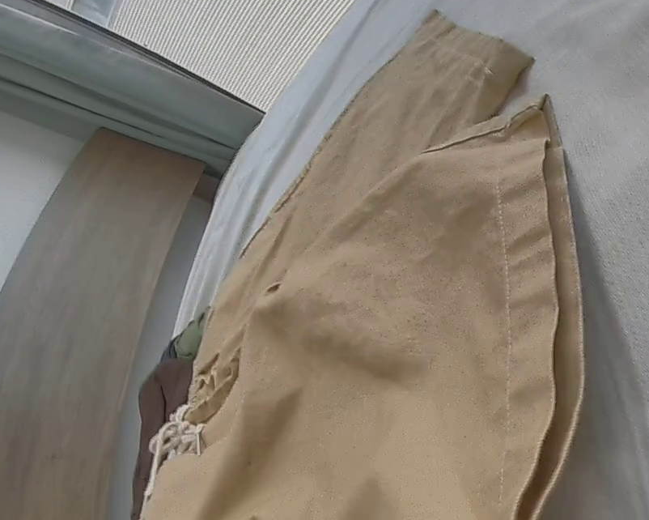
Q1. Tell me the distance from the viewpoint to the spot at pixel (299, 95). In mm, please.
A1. 942mm

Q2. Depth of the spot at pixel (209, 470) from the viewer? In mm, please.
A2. 295mm

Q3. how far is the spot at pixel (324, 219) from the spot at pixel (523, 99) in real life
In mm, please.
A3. 190mm

